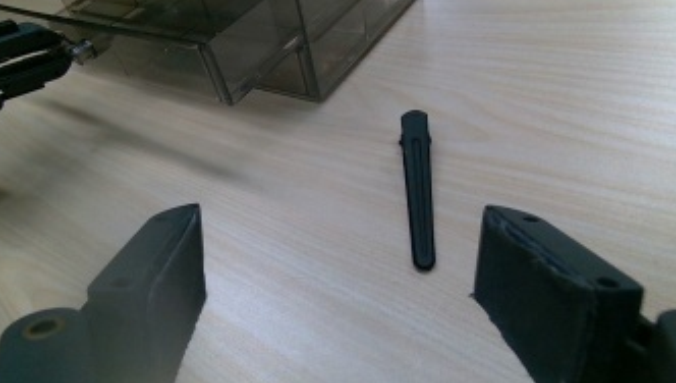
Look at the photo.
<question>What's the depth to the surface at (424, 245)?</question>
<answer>Along the camera's viewing axis, the surface at (424, 245) is 7 inches out.</answer>
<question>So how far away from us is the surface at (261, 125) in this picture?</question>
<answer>The z-distance from the camera to the surface at (261, 125) is 10 inches.</answer>
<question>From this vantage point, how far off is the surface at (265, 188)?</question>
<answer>The surface at (265, 188) sits 8 inches from the camera.</answer>
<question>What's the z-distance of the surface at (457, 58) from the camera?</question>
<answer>The z-distance from the camera to the surface at (457, 58) is 10 inches.</answer>
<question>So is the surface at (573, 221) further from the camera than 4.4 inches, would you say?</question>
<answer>yep</answer>
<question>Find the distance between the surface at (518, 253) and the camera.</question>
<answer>In camera coordinates, the surface at (518, 253) has a depth of 3 inches.</answer>
